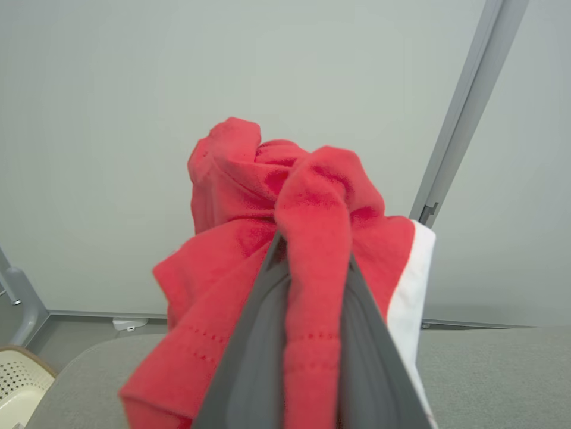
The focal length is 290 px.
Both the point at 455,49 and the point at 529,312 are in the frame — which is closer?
the point at 455,49

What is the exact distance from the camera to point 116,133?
1.931 feet

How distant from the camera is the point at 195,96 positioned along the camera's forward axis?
21.30 inches

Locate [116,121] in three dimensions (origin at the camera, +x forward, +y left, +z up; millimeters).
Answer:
(575, 316, 175)

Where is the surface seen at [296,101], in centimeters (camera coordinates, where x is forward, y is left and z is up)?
(53.5, -2.1, 20.8)

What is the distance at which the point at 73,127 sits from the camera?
1.922 feet

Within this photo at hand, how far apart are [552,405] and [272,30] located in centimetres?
75.0

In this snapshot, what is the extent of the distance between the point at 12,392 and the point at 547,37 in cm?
128.5

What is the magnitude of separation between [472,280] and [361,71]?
63.7 cm

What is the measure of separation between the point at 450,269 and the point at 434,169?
1.018 feet

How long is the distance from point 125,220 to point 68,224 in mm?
138

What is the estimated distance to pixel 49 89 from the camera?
0.548 meters

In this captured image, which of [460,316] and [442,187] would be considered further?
[460,316]

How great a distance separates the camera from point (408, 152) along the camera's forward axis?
22.63 inches

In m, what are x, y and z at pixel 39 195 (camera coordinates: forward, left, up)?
(0.678, 0.536, 0.041)

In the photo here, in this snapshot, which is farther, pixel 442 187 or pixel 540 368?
pixel 442 187

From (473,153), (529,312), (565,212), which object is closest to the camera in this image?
(473,153)

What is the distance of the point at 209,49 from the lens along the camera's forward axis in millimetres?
498

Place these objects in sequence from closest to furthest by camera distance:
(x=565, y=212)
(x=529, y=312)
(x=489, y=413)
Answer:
(x=489, y=413), (x=565, y=212), (x=529, y=312)

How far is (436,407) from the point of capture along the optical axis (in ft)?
1.343

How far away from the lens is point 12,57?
20.53 inches

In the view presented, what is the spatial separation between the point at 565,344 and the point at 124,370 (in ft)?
2.587

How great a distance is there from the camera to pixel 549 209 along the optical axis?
62.4 cm
